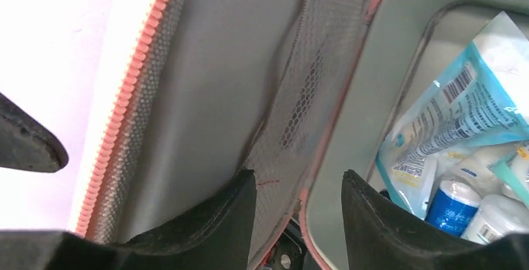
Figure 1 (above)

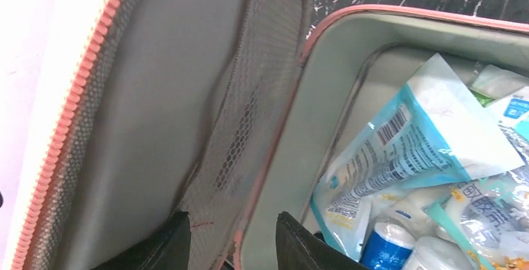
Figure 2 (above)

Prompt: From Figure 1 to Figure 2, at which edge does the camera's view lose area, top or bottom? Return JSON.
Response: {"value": "bottom"}

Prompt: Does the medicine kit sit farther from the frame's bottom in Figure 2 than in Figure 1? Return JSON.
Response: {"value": "no"}

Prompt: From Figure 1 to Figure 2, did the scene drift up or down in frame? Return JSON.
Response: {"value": "down"}

